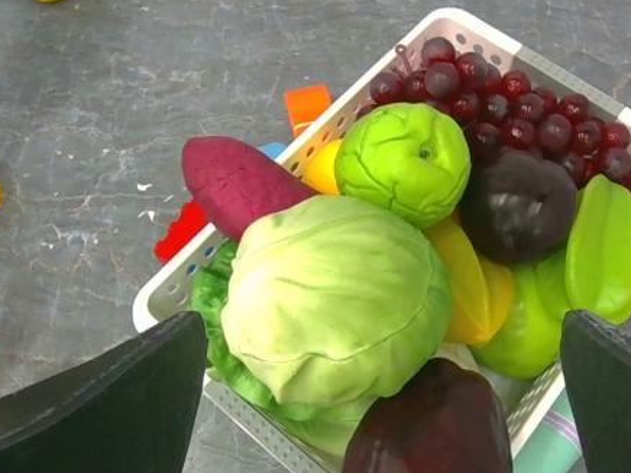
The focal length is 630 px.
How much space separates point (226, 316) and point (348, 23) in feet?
1.154

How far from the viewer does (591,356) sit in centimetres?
12.1

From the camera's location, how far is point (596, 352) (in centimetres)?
11.8

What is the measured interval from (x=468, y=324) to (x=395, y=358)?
0.212 feet

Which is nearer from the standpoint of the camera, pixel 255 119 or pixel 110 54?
pixel 255 119

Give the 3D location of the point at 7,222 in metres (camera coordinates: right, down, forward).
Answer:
(-0.221, -0.010, 0.481)

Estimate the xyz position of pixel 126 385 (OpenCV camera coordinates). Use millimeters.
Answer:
(-31, 25, 108)

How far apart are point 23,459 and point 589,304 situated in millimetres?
282

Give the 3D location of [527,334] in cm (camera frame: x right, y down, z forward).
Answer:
(11.8, 5.5, 33.5)

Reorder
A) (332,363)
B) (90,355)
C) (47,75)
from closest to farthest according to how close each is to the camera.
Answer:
(332,363) < (90,355) < (47,75)

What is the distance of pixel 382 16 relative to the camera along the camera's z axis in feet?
1.769

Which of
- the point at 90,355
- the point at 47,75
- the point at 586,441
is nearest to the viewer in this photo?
the point at 586,441

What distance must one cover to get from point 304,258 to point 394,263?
3.6 cm

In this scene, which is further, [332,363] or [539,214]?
[539,214]

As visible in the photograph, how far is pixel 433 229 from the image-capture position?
13.05 inches

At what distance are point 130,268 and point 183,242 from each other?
2.16 inches

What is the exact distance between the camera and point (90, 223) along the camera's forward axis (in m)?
0.475

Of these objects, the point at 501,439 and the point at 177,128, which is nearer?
the point at 501,439

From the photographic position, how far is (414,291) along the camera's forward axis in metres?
0.246

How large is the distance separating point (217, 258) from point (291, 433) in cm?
10.1

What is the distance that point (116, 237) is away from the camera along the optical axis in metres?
0.467

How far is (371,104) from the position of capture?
14.81 inches

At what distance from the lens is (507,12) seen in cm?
53.1
